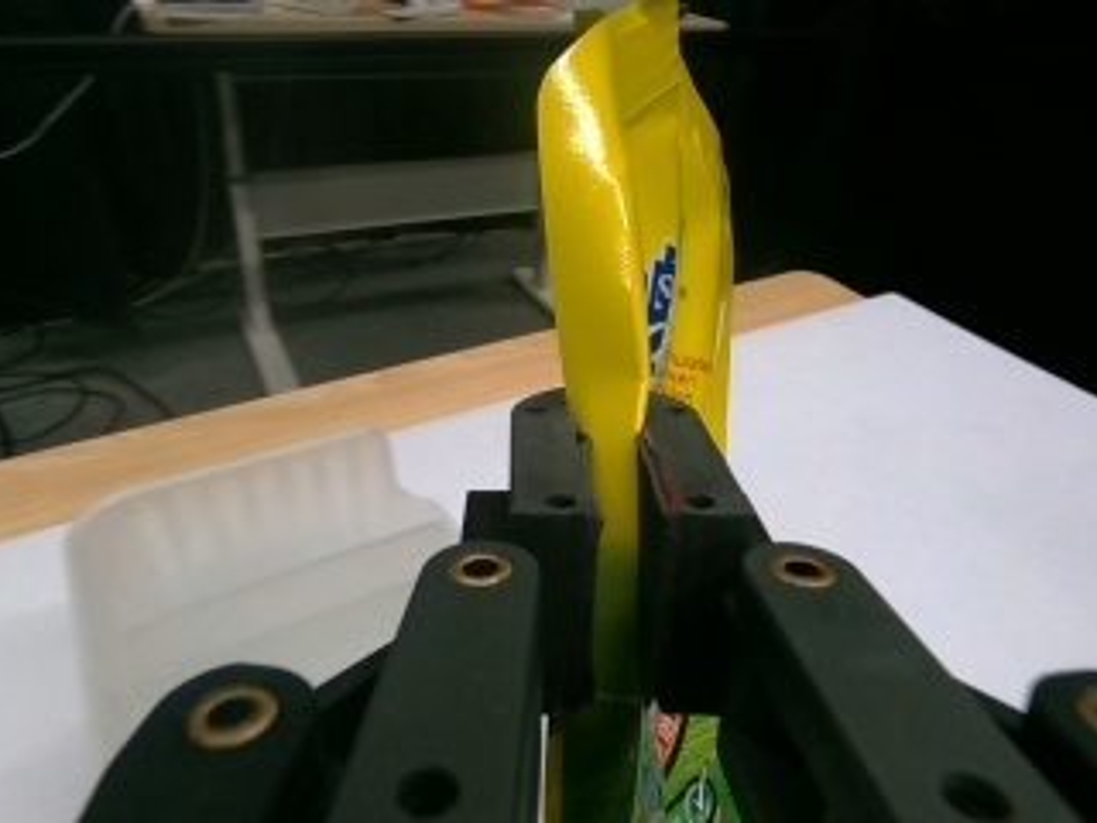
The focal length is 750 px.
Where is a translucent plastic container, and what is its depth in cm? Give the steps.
Position in the image: (248, 560)
Opposite edges: (79, 632), (445, 514)
Span in pixels = √((445 - 79)² + (632 - 514)²) = 385 px
True span ≈ 14.8 cm
Distance = focal length · true span / span in pixels = 750 · 14.8 / 385 = 28.8 cm
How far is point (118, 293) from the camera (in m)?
1.613
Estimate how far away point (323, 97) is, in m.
1.622
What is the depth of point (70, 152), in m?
1.401
